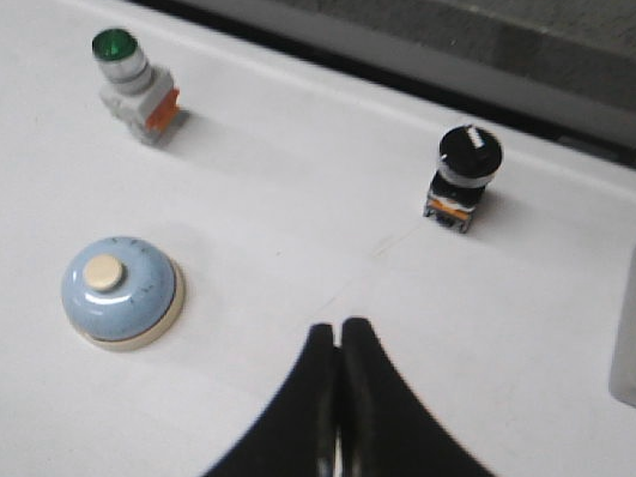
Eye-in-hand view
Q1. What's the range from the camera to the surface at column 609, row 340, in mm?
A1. 333 mm

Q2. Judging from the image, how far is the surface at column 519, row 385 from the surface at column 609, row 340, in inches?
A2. 2.3 in

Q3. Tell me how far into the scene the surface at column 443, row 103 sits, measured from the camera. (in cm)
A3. 41.7 cm

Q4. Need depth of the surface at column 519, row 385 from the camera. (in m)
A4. 0.324 m

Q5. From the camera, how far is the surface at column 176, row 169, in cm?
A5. 38.8 cm

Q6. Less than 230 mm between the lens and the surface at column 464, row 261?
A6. no

